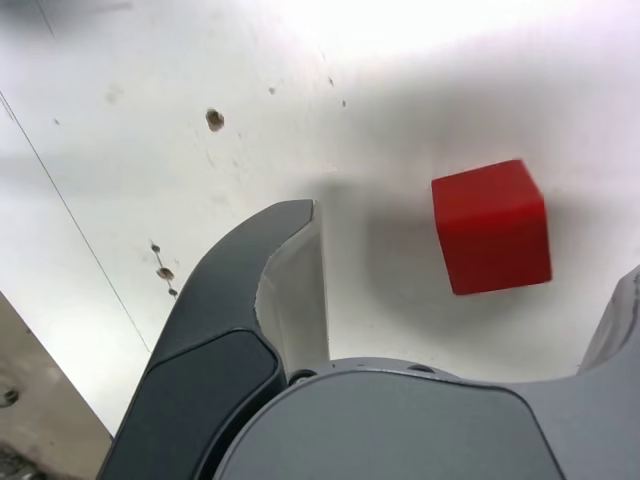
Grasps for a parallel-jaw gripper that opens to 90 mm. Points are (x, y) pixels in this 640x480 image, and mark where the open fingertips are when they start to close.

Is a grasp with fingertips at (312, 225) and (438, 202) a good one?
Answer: No

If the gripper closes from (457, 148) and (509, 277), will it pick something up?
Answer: Yes

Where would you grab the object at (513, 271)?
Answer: [[417, 233], [559, 201]]

